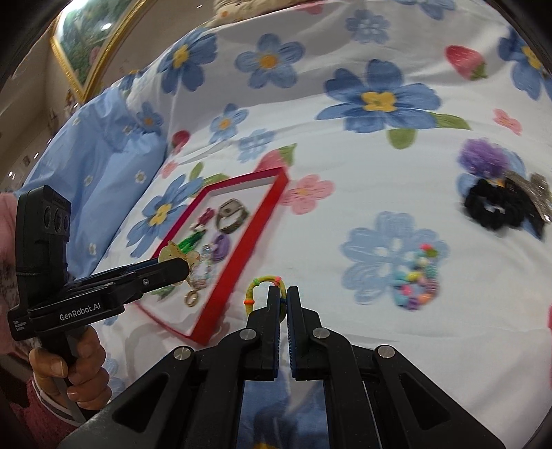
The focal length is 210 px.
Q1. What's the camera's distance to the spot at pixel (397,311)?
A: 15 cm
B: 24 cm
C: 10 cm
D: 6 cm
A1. A: 15 cm

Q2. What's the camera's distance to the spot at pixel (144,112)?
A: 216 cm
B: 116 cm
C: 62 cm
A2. C: 62 cm

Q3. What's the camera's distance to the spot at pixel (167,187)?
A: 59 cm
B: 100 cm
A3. A: 59 cm

